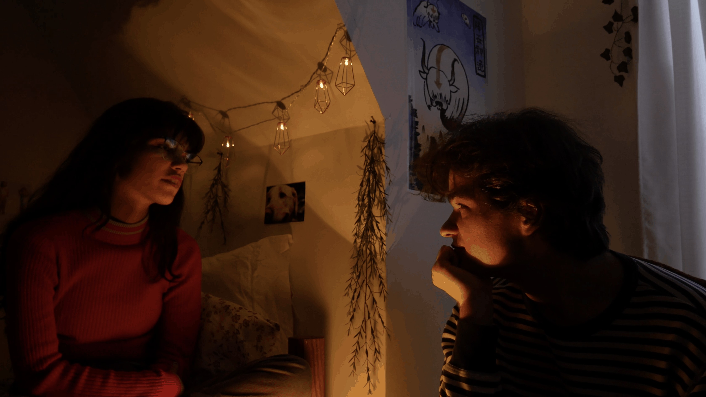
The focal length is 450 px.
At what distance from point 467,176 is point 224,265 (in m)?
1.35

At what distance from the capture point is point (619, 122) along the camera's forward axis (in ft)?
7.51

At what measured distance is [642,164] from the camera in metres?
2.05

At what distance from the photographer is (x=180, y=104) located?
237 centimetres

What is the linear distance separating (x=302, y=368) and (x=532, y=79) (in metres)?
2.16

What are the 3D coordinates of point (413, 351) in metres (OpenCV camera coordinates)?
(0.24, 0.60, 1.76)

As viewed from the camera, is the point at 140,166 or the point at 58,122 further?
the point at 58,122

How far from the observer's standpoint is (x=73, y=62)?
8.15 feet

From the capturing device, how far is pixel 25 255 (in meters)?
1.27

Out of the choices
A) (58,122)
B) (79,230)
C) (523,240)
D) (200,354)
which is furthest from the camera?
(58,122)

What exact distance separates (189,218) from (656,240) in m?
2.31

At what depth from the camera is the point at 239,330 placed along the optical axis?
167cm

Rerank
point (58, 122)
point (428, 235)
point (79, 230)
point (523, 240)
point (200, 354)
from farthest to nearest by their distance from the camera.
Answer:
1. point (58, 122)
2. point (428, 235)
3. point (200, 354)
4. point (79, 230)
5. point (523, 240)

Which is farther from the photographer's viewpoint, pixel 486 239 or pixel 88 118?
pixel 88 118

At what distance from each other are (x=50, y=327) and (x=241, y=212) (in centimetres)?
116

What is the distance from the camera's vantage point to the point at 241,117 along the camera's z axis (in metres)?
2.26

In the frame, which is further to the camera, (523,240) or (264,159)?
(264,159)

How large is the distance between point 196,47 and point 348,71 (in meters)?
0.79

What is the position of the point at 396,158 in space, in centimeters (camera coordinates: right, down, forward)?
(18, -16, 181)

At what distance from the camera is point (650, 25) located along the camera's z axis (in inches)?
82.3

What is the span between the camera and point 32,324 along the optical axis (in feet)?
3.99

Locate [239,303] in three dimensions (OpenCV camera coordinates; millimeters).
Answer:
(-499, 464, 1976)

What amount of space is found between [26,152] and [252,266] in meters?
1.43
